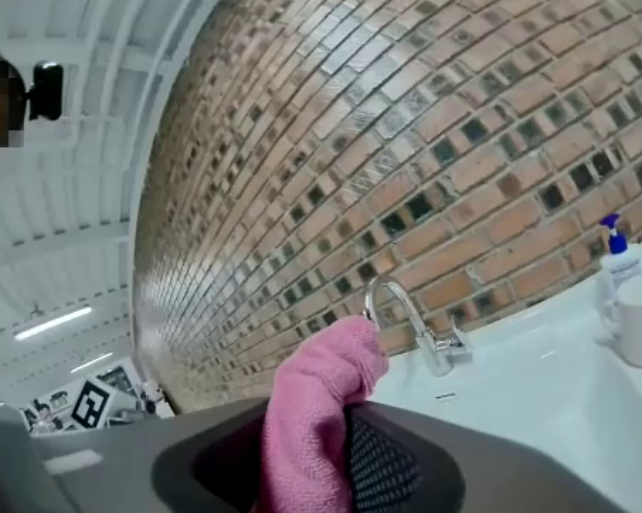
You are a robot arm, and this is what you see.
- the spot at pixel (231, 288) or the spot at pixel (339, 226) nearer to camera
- The spot at pixel (339, 226).
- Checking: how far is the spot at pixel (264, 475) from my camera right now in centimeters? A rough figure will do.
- 6 centimetres.
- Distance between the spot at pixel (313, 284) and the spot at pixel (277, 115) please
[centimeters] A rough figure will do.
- 50 centimetres.
